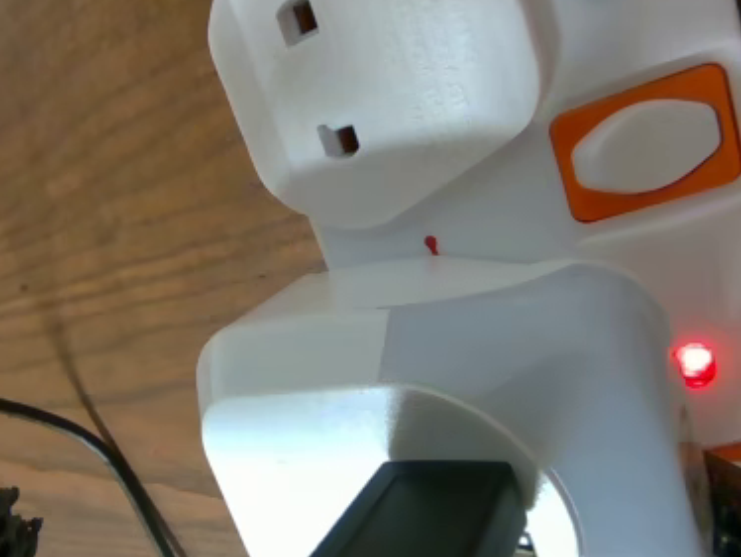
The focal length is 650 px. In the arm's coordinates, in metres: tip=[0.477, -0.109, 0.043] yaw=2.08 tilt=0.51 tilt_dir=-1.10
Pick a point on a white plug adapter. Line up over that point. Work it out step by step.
White plug adapter: pixel (375, 52)
Going straight down, the gripper lands at: (313, 524)
Error right in the image ≈ -0.003 m
Error up in the image ≈ 0.064 m
Image right, in the arm's axes = (cos(yaw), sin(yaw)) = (cos(2.08), sin(2.08)) = (-0.487, 0.873)
Image up, in the arm's axes = (-sin(yaw), cos(yaw)) = (-0.873, -0.487)
Move = error right × image right + error up × image up = -0.003 × (-0.487, 0.873) + 0.064 × (-0.873, -0.487) = (-0.054, -0.034) m
Target = tip + move = (0.477, -0.109) + (-0.054, -0.034) = (0.423, -0.143) m
Distance to move = √((-0.054)² + (-0.034)²) = 0.064 m
Lined up to begin with (within 0.02 m)? 0.064 ≥ 0.02, so no
